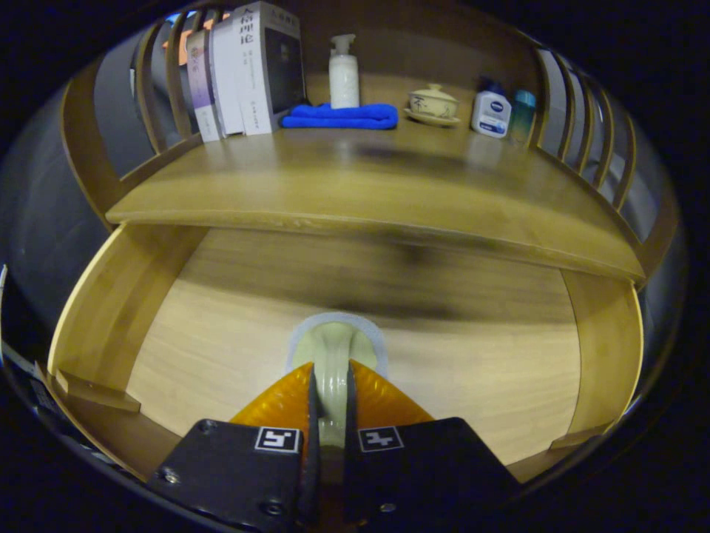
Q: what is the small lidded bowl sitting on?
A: a small saucer
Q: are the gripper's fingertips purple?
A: no, they're orange
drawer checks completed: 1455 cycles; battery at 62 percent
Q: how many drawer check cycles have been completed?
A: 1455 drawer check cycles have been completed.
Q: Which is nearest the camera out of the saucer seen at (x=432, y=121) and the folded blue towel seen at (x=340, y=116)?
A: the folded blue towel
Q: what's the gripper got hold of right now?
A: it looks like it's gripping the handle of a pale green, round-rimmed item, maybe a mug.
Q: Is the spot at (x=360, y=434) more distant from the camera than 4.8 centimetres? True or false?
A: true
